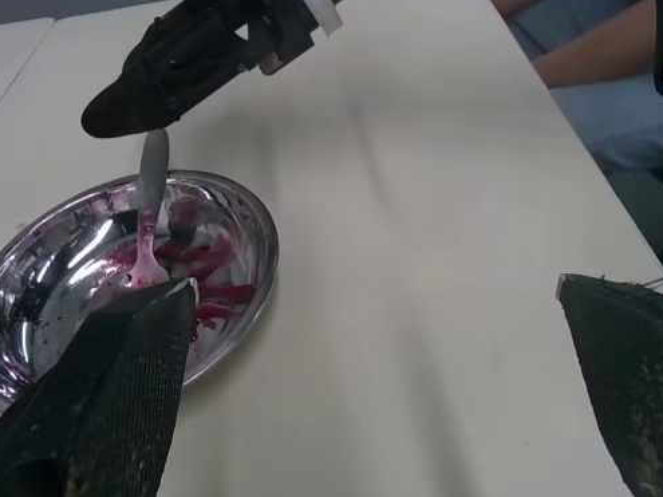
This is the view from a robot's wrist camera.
### Which is closer: pixel (168, 36), pixel (122, 220)?
A: pixel (122, 220) B: pixel (168, 36)
B

### Guess how far pixel (480, 355) is from the lens.
A: 0.04 m B: 0.21 m C: 0.12 m D: 0.07 m
B

### What's the depth of pixel (339, 271) in this frame?
A: 0.25 m B: 0.47 m C: 0.07 m D: 0.13 m
A

### Pixel (480, 355) to pixel (168, 36), how far?
A: 0.04 m B: 0.07 m C: 0.18 m D: 0.12 m
C

### I need to know: is pixel (200, 40) over 0.3 m from the camera?
A: No B: Yes
A

### How far away from the viewer does pixel (200, 421) sit?
A: 0.20 m B: 0.32 m
A

### Compute the norm of the vector from pixel (339, 271) to pixel (200, 40).
A: 0.12 m B: 0.08 m
A

